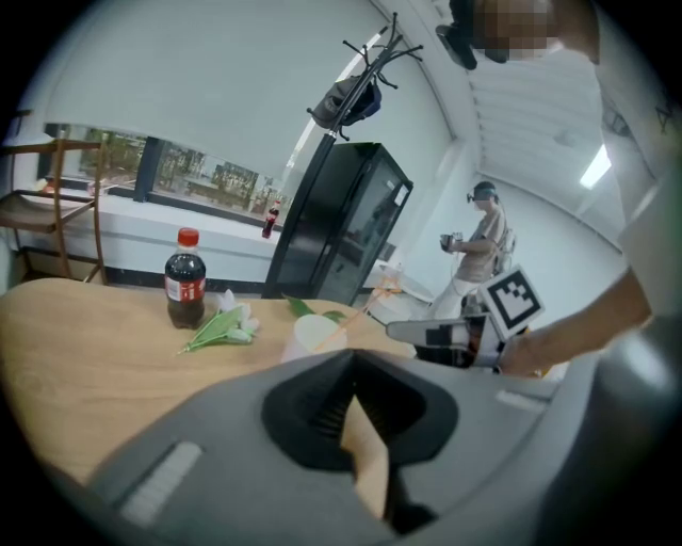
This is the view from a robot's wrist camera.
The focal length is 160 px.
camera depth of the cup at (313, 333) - 21.9 cm
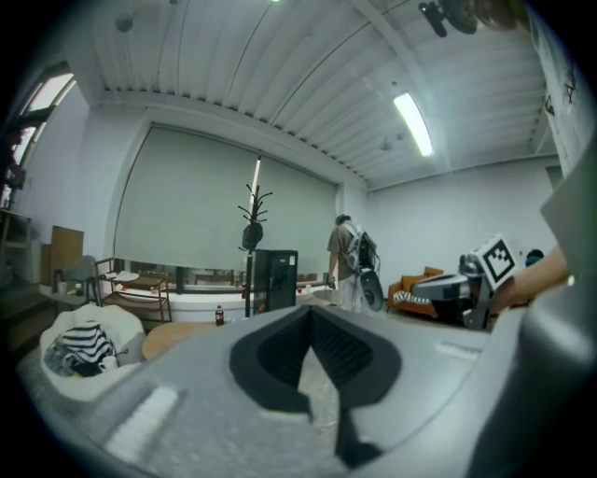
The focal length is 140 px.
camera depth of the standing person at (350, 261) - 137.2 cm
